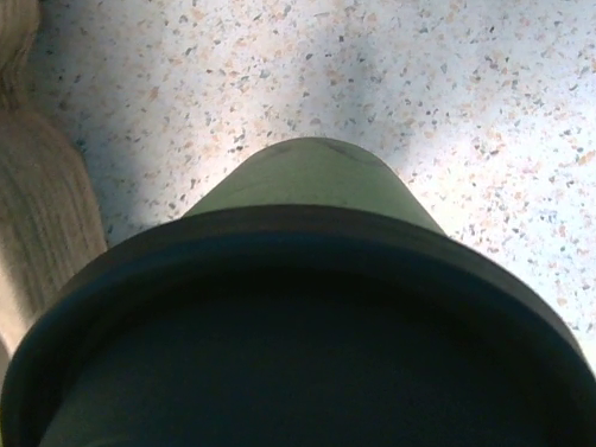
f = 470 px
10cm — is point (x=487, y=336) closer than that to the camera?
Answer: yes
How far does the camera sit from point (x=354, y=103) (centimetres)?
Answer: approximately 20.2cm
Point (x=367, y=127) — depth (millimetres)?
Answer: approximately 205mm
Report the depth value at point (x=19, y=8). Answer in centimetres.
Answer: approximately 14.8cm
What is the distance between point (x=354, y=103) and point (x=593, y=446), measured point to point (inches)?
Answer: approximately 6.3in
